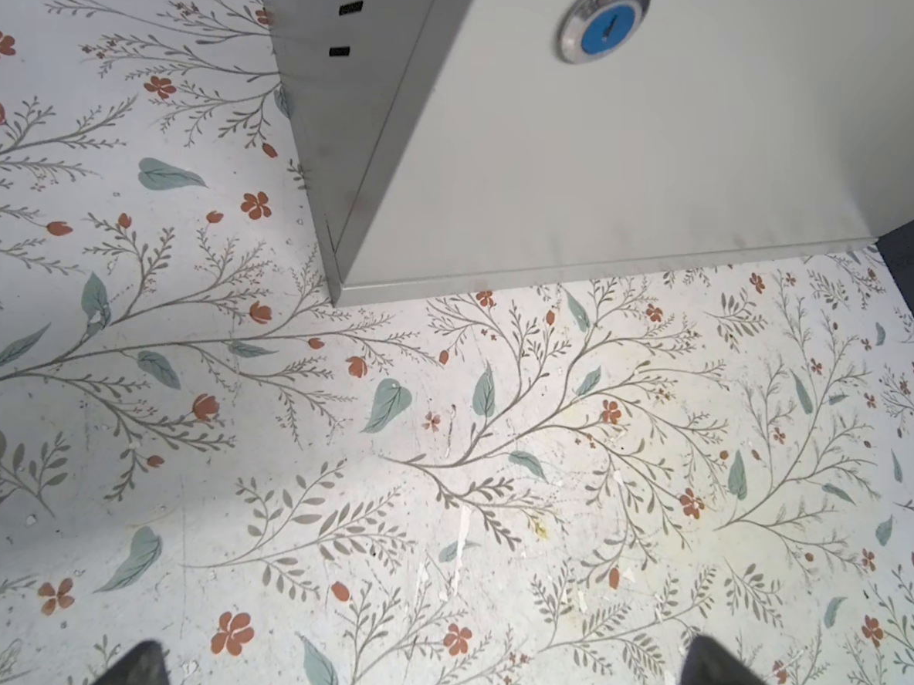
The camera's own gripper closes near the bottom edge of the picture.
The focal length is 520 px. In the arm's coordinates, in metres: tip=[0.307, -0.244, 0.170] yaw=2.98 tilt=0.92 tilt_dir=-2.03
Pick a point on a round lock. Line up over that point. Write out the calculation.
Round lock: at (604, 18)
Where the gripper would land: (290, 634)
Gap right in the picture ≈ 0.047 m
Gap up in the picture ≈ 0.154 m
Picture right, in the arm's axes = (cos(yaw), sin(yaw)) = (cos(2.98), sin(2.98)) = (-0.987, 0.161)
Picture up, in the arm's axes = (-sin(yaw), cos(yaw)) = (-0.161, -0.987)
Move = gap right * picture right + gap up * picture up = 0.047 * (-0.987, 0.161) + 0.154 * (-0.161, -0.987) = (-0.071, -0.144) m
Goal = tip + move = (0.307, -0.244) + (-0.071, -0.144) = (0.236, -0.388) m
Distance to move = sqrt((-0.071)^2 + (-0.144)^2) = 0.161 m
Lined up already (within 0.02 m)? 0.161 >= 0.02, so no
